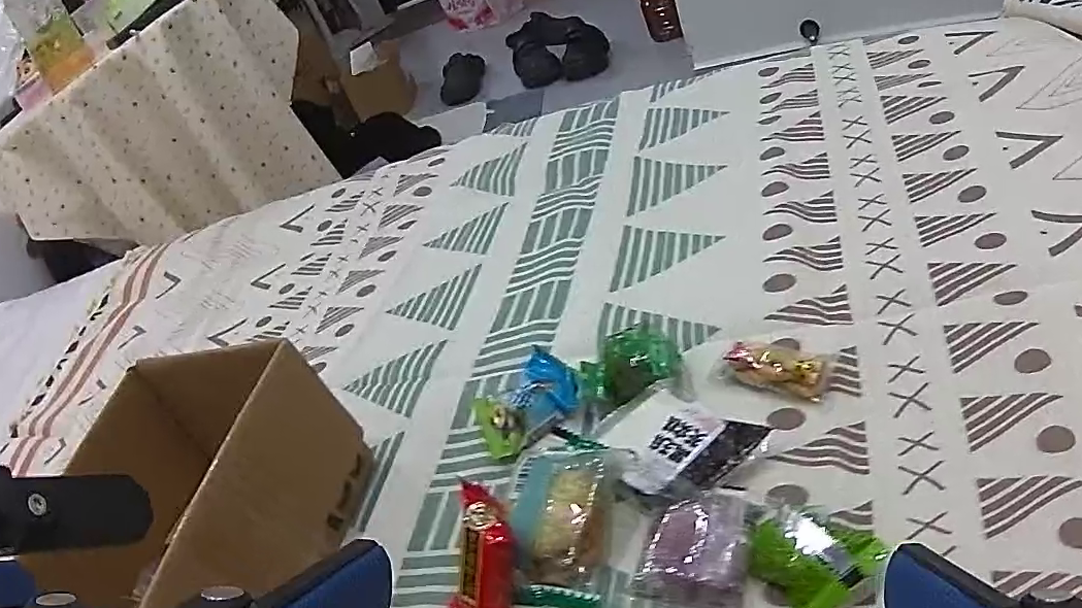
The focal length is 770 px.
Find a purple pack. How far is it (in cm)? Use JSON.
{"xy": [697, 544], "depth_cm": 28.5}
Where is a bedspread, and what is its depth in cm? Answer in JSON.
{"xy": [1027, 323], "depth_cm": 33.5}
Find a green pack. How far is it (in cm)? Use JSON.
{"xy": [811, 560], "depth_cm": 26.8}
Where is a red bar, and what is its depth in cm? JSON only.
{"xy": [483, 565], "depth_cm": 30.4}
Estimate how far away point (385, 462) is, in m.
0.419
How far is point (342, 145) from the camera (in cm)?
161.7
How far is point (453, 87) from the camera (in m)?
2.045
